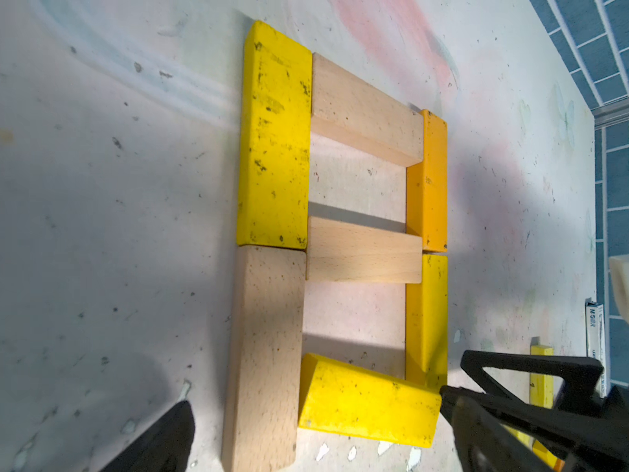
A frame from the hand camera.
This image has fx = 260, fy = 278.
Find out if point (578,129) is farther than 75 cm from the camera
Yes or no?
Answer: No.
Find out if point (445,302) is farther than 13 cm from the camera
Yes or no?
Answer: Yes.
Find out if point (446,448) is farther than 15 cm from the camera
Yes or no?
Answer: Yes.
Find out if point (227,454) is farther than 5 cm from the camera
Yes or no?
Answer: Yes.
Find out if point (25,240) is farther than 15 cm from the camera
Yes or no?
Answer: No.
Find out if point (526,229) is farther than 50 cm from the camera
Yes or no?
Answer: No.
